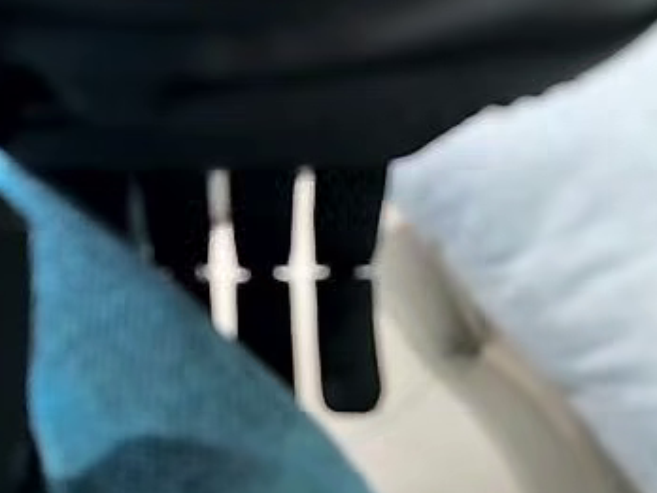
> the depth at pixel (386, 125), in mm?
about 71 mm
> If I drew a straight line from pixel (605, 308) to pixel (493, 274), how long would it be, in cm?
about 5.6 cm
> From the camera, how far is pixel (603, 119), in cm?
about 29.4 cm
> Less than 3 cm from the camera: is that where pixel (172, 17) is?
nope
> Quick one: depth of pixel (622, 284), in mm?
about 279 mm
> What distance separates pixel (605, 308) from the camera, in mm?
about 283 mm
